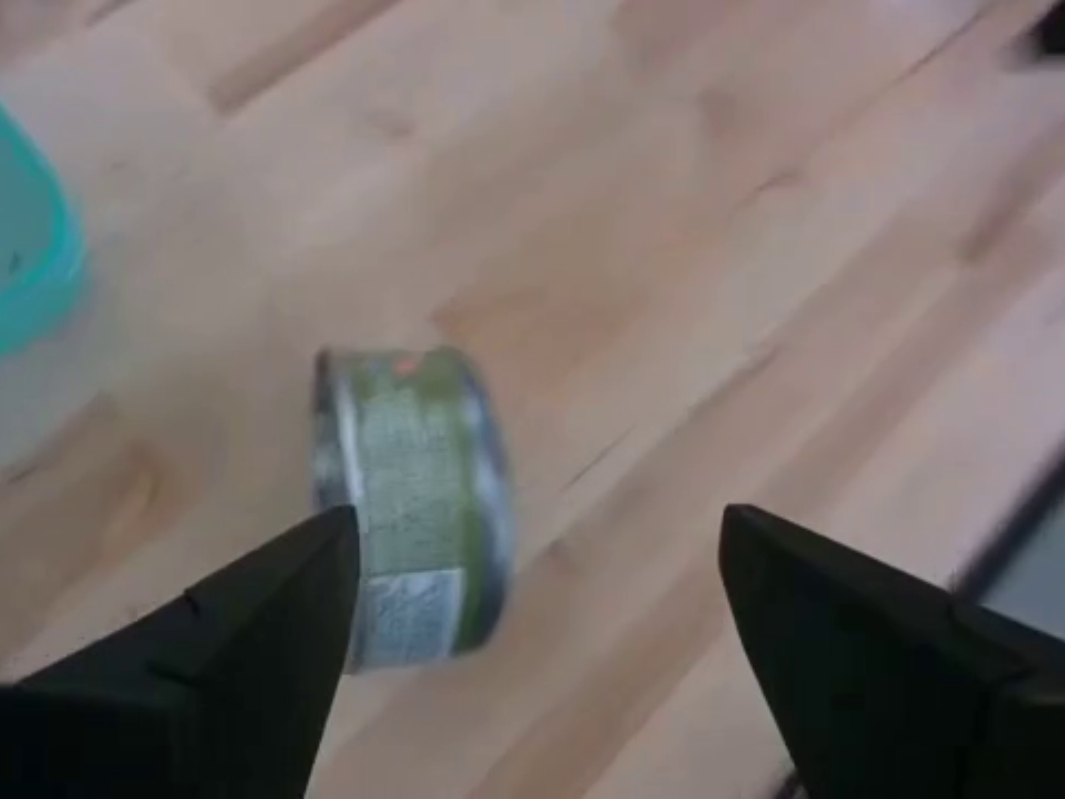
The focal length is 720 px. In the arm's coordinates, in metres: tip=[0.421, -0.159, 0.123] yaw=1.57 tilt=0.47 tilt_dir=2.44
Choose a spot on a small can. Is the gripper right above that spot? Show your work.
Small can: pixel (409, 453)
Going straight down, the gripper lands at: (454, 494)
Gap right in the picture ≈ -0.009 m
Gap up in the picture ≈ 0.009 m
Picture right, in the arm's axes = (cos(yaw), sin(yaw)) = (cos(1.57), sin(1.57)) = (0.001, 1.000)
Picture up, in the arm's axes = (-sin(yaw), cos(yaw)) = (-1.000, 0.001)
Move = gap right × picture right + gap up × picture up = -0.009 × (0.001, 1.000) + 0.009 × (-1.000, 0.001) = (-0.009, -0.009) m
New position = tip + move = (0.421, -0.159) + (-0.009, -0.009) = (0.412, -0.168) m
Length of the move = √((-0.009)² + (-0.009)²) = 0.013 m
Lined up (within 0.02 m)? 0.013 < 0.02, so yes
